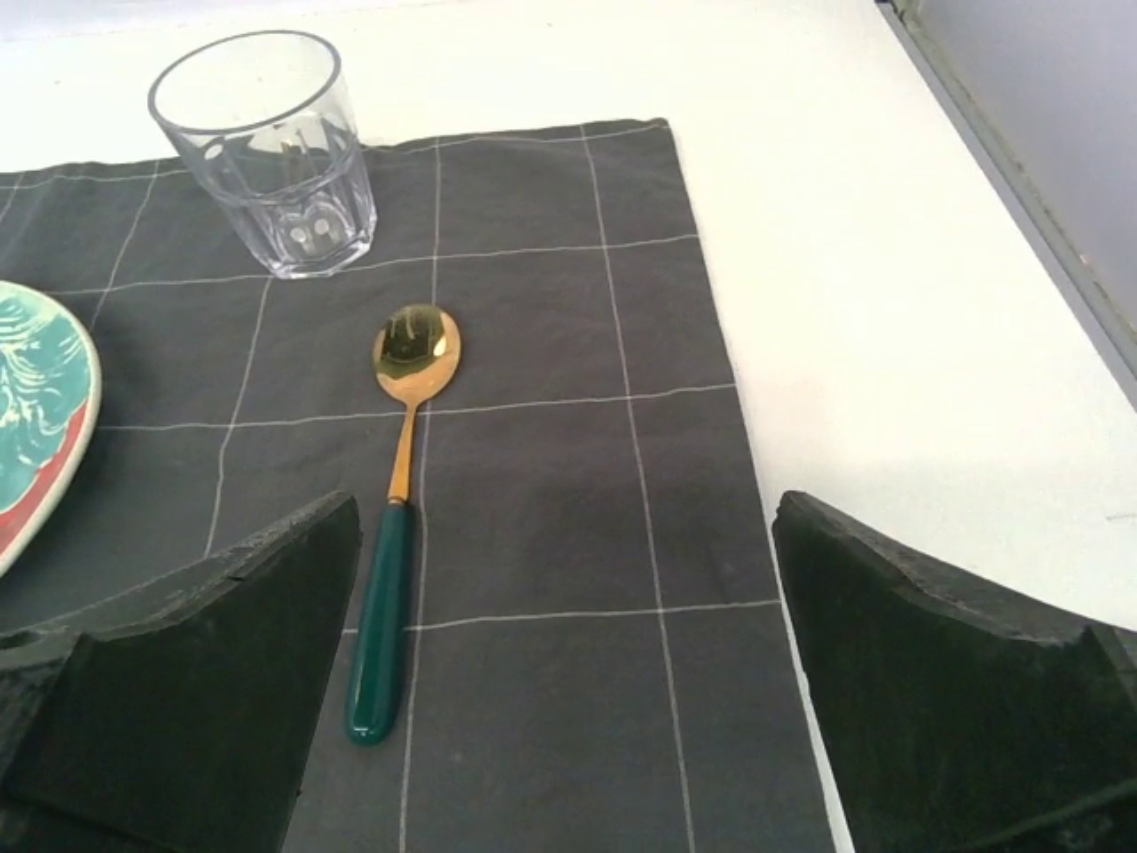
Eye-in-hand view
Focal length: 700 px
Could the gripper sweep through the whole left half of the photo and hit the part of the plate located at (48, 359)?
yes

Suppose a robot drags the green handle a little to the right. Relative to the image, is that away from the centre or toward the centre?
toward the centre

